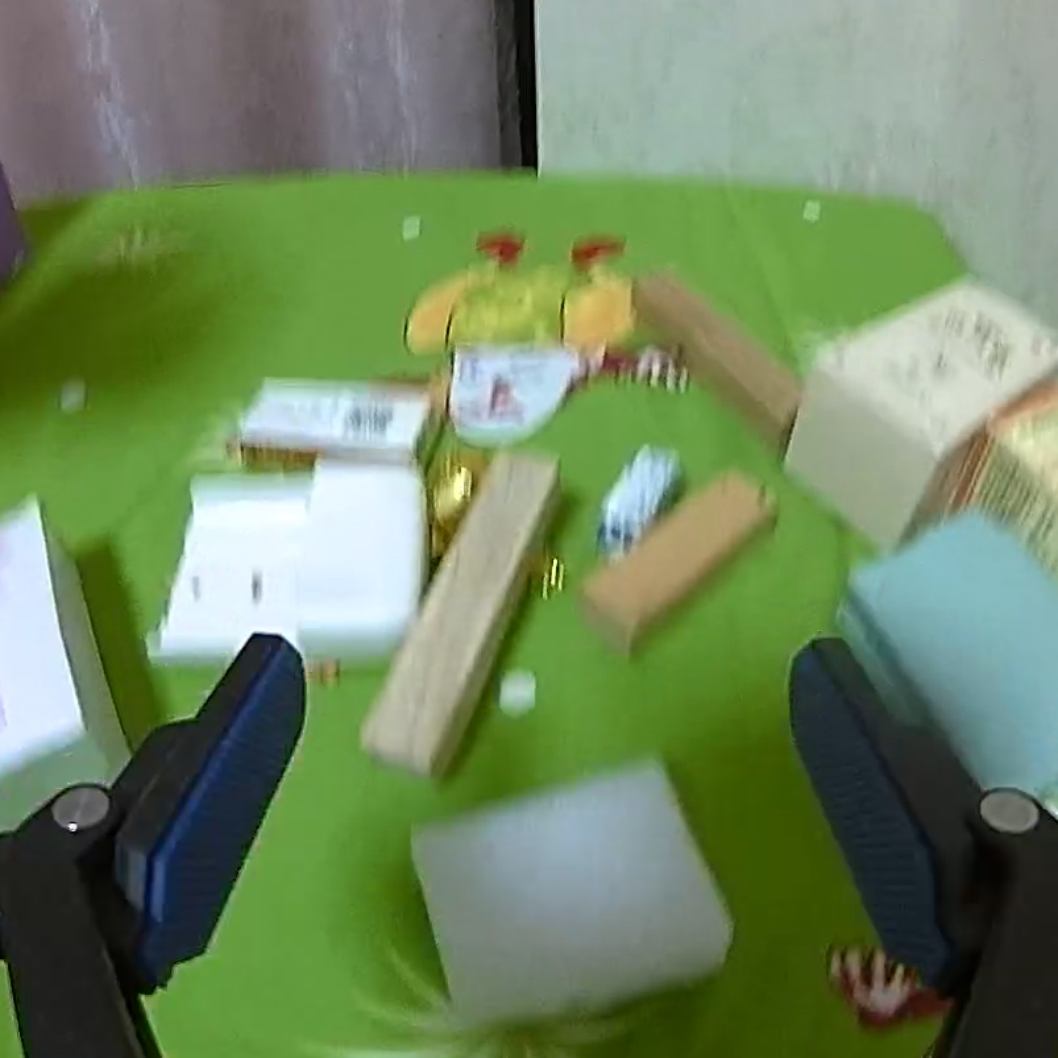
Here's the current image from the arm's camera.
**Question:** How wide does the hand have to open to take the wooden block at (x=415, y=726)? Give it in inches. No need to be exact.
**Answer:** 1 inch

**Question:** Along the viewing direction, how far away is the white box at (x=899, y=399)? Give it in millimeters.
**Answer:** 225 millimeters

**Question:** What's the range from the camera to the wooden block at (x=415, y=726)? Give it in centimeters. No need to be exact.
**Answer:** 20 centimeters

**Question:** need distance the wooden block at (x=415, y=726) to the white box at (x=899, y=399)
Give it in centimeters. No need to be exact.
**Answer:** 17 centimeters

